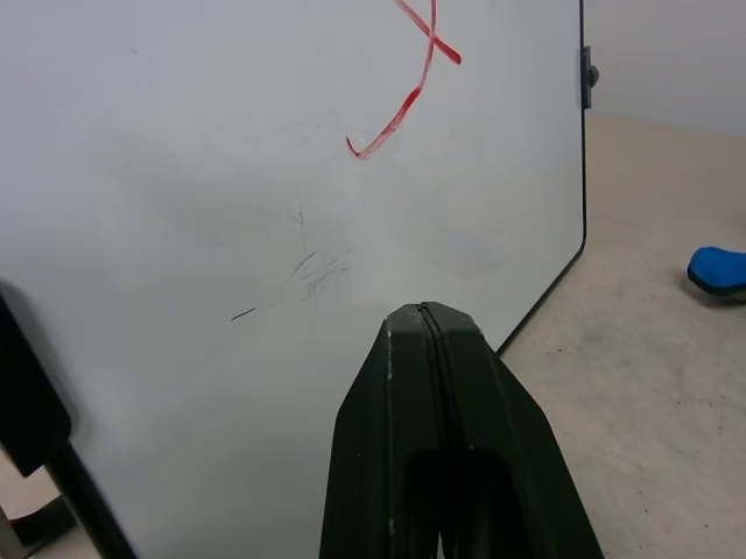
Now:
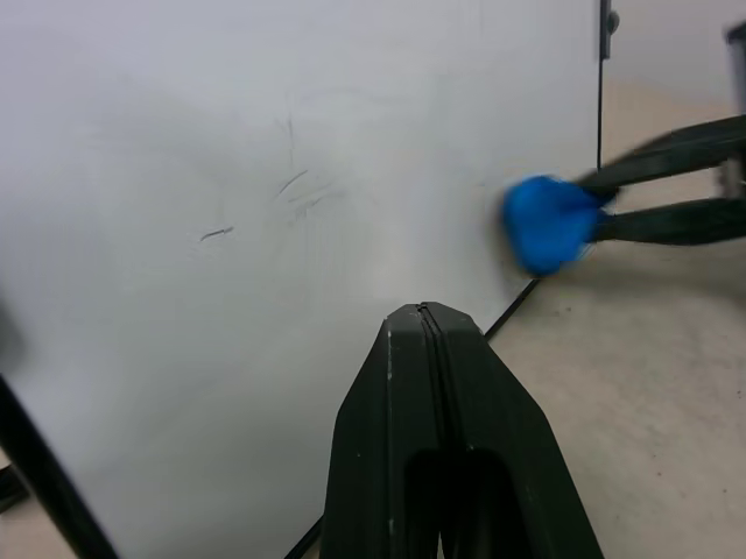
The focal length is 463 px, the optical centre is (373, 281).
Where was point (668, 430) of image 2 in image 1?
[654, 467]
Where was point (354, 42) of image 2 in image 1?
[356, 130]
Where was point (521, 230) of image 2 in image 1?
moved
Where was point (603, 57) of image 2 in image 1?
[584, 108]
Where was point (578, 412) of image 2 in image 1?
[570, 451]
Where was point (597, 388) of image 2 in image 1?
[587, 427]
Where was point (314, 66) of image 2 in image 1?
[321, 155]
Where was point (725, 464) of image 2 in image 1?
[708, 499]
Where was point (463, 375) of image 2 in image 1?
on the gripper
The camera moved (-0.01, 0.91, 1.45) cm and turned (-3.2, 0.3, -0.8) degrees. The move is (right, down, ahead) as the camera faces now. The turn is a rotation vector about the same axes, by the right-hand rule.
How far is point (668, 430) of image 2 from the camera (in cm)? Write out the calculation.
Same point in image 1: (654, 467)
Lens distortion: small
With the camera's turn undone = (654, 467) rotated by (3.2, -0.3, 0.8) degrees = (643, 441)
Shift in x = 643 - 668 = -25 px
Pixels from centre = 643 - 373 = 270 px
Depth = (focal length * move right - pixels from centre * move ahead) / shift = (463 * (-0.01) - 270 * 1.45) / (-25) = (-4.63 - 391.5) / (-25) = -396.13 / (-25) = 15.8 cm
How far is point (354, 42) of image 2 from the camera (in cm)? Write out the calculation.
Same point in image 1: (356, 130)
Lens distortion: small
With the camera's turn undone = (356, 130) rotated by (3.2, -0.3, 0.8) degrees = (356, 101)
Shift in y = 101 - 42 = 59 px
Pixels from centre = 101 - 281 = -180 px
Depth = (focal length * move down - pixels from centre * move ahead) / shift = (463 * 0.91 - (-180) * 1.45) / 59 = (421.33 - (-261)) / 59 = 682.33 / 59 = 11.6 cm
